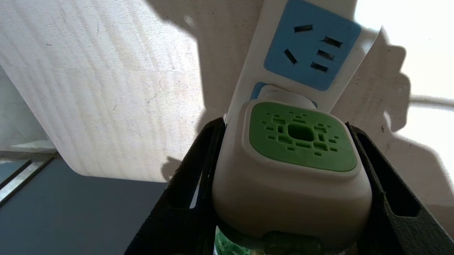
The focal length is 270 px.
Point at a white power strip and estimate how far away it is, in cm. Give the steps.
Position in the image: (288, 50)
Endpoints: (252, 39), (354, 73)
Apparent span = √((354 - 252)² + (73 - 39)²) = 108 px
Physical span ≈ 5.2 cm
Depth = focal length · physical span / apparent span = 270 · 5.2 / 108 = 13.0 cm
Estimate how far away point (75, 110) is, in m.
0.205
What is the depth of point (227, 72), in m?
0.166
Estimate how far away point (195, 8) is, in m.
0.142
